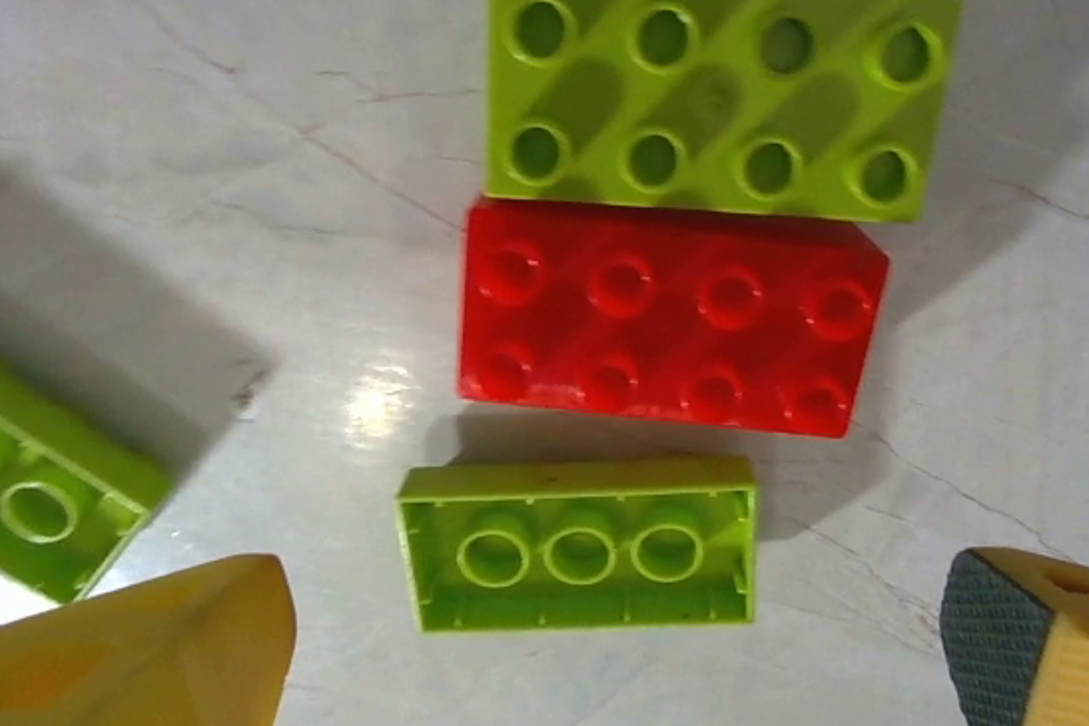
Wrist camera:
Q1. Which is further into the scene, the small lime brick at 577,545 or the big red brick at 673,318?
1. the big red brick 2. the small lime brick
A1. 2

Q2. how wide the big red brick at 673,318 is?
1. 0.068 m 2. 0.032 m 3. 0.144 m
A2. 2

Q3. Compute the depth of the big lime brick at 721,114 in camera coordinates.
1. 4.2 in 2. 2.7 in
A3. 1

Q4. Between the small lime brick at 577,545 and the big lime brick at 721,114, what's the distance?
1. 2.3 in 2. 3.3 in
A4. 2

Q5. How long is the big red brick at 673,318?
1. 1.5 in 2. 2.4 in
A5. 2

